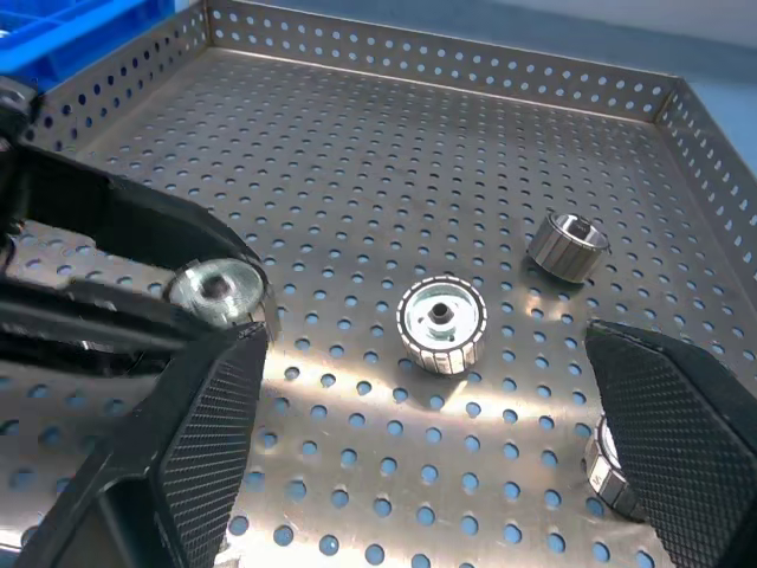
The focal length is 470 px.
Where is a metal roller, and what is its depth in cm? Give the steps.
Location: (569, 245)
Opposite edges: (541, 225), (594, 267)
Size in the image = sqrt((594 - 541)^2 + (267 - 225)^2) = 68 px
Physical size ≈ 3.5 cm
Depth = focal length * physical size / size in the image = 470 * 3.5 / 68 = 24.2 cm
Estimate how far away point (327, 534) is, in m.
0.16
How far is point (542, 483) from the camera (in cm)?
17.8
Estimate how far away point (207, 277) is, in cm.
14.3
